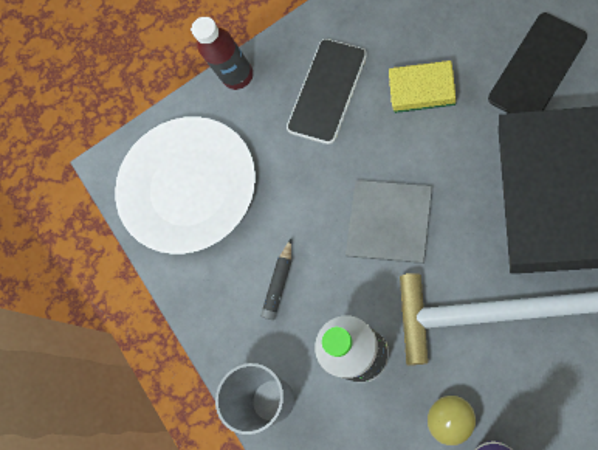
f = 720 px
> Depth to the sponge at (422, 86), please. Use inches.
37.5 in
> Find the real distance, not the image one, between the sponge at (422, 86) and the bottle at (350, 349). Use inches.
15.1 in
> How far is point (575, 331) from point (433, 73), in inches?
15.1 in
> Find the real distance, not the image one, between point (135, 174) and point (267, 329). Use inches.
11.2 in
> From where this photo was taken, how far away is the bottle at (350, 349), in inches?
30.1 in
> the depth at point (524, 81), in inches?
36.9 in
